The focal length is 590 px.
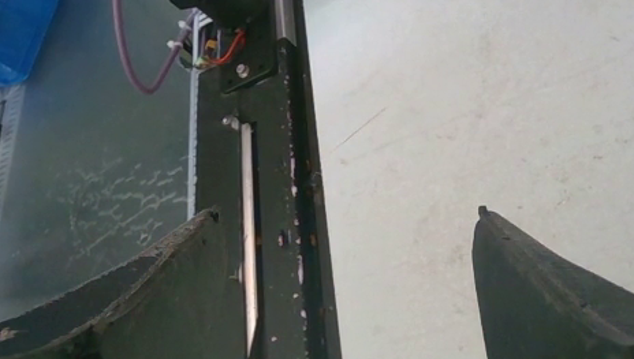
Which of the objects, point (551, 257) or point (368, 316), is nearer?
point (551, 257)

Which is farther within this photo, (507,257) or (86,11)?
(86,11)

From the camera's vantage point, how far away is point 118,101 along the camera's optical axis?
737 millimetres

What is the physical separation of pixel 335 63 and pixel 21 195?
476 millimetres

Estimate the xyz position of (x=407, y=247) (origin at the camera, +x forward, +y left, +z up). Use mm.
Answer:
(452, -70, -52)

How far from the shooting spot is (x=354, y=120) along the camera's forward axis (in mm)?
525

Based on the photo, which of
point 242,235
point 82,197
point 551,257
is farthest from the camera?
point 82,197

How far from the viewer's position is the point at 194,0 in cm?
58.1

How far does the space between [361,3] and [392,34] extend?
2.35 inches

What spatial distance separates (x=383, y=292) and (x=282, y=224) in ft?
0.40

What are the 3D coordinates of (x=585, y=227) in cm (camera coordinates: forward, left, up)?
(38.3, -17.9, -3.2)

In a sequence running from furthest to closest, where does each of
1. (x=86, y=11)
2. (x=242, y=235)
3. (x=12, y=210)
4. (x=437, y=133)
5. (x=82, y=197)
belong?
(x=86, y=11) > (x=12, y=210) > (x=82, y=197) > (x=242, y=235) > (x=437, y=133)

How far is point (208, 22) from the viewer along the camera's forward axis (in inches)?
27.24

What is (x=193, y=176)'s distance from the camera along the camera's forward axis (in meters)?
0.61

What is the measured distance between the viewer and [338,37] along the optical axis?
57.1 cm

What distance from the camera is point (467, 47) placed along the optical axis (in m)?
0.48

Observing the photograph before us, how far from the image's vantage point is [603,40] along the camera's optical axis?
418mm

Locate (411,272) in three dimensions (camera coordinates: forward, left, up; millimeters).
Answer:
(443, -72, -70)

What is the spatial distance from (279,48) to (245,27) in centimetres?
6.0

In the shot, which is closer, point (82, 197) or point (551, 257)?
point (551, 257)

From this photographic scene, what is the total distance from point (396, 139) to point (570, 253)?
0.17 meters

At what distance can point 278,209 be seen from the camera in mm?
536

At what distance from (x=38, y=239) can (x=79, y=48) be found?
28.0cm
